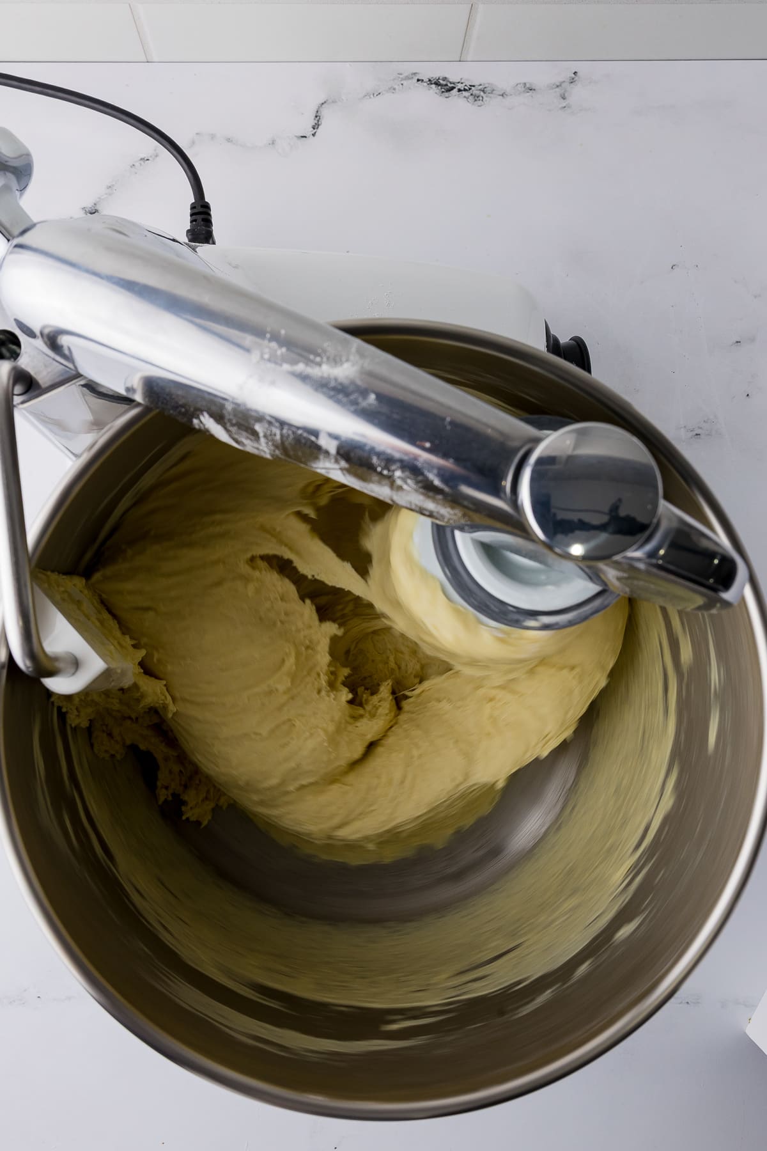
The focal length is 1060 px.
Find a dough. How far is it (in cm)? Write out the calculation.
Pixel: (321, 662)
Edge pixels: (96, 570), (542, 754)
Size in the image = √((542 - 96)² + (754 - 570)²) = 482 px
True size ≈ 19.0 cm
Depth = focal length · true size / size in the image = 1060 · 19.0 / 482 = 41.8 cm
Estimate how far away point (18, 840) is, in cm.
31.5
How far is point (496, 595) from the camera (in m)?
0.357
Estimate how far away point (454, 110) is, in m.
0.540
